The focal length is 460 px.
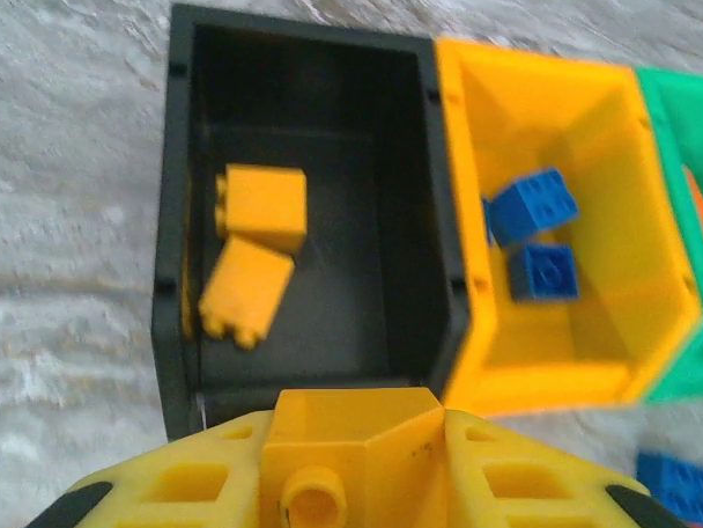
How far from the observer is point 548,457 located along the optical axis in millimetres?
69

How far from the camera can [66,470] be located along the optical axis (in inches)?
7.88

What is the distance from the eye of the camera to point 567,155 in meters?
0.285

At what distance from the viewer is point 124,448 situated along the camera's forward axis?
20.8cm

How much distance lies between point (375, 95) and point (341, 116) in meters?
0.026

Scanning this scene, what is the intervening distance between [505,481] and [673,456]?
0.285 m

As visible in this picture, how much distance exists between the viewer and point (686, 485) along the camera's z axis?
252 mm

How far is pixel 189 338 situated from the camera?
0.174m

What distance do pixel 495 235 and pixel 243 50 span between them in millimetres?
176

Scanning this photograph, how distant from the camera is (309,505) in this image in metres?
0.066

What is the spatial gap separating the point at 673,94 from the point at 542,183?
0.093 metres

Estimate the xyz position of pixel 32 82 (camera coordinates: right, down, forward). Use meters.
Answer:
(-0.174, -0.099, 0.245)

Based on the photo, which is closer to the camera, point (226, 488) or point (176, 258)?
point (226, 488)

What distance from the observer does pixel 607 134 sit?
255 millimetres

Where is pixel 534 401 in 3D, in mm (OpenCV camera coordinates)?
(92, 69, 226)

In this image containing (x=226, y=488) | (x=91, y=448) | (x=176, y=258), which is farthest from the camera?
(x=91, y=448)

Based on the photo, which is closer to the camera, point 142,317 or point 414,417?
point 414,417
